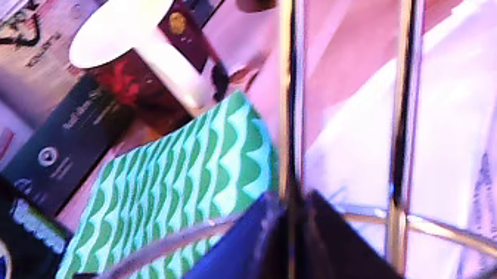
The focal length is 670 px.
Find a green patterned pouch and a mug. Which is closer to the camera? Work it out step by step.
Green patterned pouch: at (208, 169), depth ≈ 32.7 cm
Mug: at (143, 45), depth ≈ 40.6 cm
Comparison: 32.7 < 40.6
Answer: green patterned pouch
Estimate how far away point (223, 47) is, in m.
0.510
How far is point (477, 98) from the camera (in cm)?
33.9
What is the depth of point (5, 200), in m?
0.374
